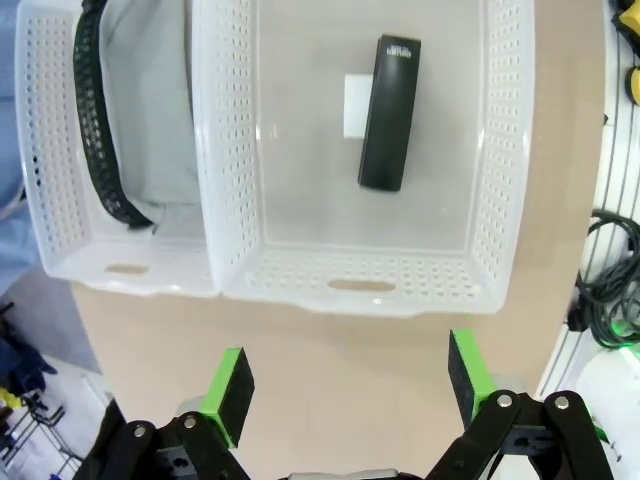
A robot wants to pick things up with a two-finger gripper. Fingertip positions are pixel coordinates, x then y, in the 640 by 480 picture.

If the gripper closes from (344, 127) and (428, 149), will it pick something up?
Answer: Yes

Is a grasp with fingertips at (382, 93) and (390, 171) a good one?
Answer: No

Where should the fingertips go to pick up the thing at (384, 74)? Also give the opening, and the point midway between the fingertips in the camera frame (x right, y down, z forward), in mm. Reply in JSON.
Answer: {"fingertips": [[356, 104], [424, 116]], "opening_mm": 50, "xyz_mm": [50, -98, 247]}

